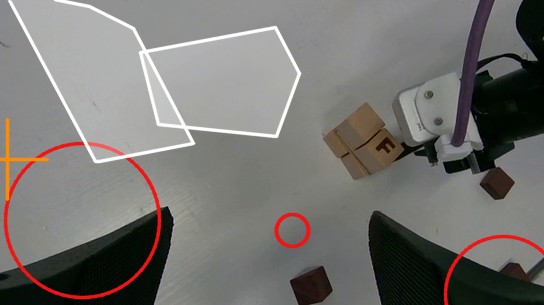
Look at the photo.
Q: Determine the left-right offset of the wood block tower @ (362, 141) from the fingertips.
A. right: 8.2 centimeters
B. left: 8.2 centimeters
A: A
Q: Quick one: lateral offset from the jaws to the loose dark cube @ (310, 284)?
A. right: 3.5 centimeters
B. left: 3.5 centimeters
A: A
